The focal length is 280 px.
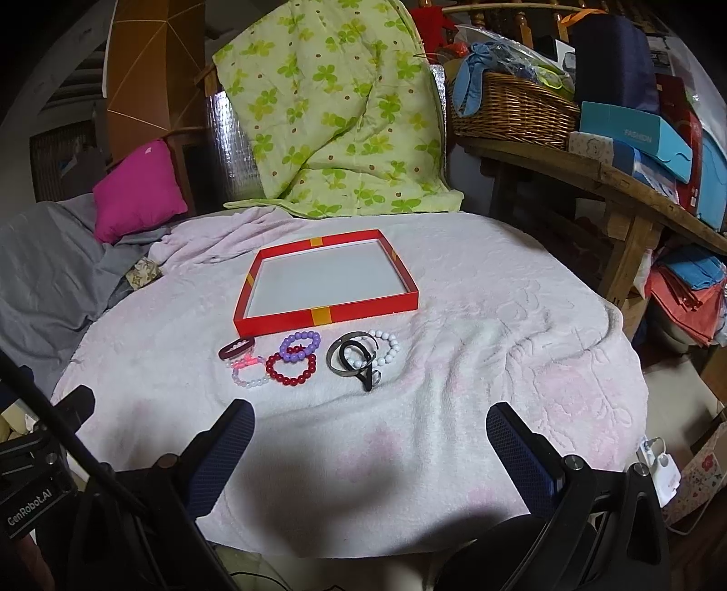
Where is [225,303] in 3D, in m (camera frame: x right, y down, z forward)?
(-0.265, -0.031, 0.470)

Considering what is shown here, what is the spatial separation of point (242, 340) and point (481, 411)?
0.323 m

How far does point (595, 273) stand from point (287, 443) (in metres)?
0.922

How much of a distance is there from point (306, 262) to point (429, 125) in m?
0.805

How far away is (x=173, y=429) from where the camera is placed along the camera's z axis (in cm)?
26.0

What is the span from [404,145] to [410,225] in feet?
1.492

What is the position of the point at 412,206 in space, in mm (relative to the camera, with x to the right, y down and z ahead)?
(135, -348, 798)

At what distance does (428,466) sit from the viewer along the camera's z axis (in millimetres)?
231

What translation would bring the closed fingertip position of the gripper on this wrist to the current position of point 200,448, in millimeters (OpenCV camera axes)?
(-53, 3, -61)

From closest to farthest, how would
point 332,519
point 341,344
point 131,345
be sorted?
point 332,519, point 341,344, point 131,345

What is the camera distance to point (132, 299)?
1.808 ft

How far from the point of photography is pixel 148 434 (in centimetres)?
25.2

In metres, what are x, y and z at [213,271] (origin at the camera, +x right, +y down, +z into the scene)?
(-0.371, -0.117, 0.588)

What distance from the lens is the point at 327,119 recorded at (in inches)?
32.64

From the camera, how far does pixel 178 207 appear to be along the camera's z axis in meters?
0.747

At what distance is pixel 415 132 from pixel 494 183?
0.445 meters

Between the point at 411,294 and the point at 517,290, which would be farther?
the point at 517,290

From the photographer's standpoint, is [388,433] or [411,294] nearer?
[388,433]

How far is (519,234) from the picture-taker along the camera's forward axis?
65.3 cm

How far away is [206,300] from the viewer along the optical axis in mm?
476

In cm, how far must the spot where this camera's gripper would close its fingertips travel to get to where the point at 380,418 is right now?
15.5

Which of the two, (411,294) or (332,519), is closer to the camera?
(332,519)

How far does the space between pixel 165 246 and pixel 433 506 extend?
3.032ft

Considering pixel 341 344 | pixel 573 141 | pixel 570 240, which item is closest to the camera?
pixel 341 344

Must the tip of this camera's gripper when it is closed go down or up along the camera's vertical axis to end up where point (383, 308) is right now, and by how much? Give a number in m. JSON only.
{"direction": "up", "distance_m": 0.053}

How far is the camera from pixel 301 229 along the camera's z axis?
765 mm

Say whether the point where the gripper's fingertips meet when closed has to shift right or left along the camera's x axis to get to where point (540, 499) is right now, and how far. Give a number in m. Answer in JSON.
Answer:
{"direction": "right", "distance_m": 0.050}
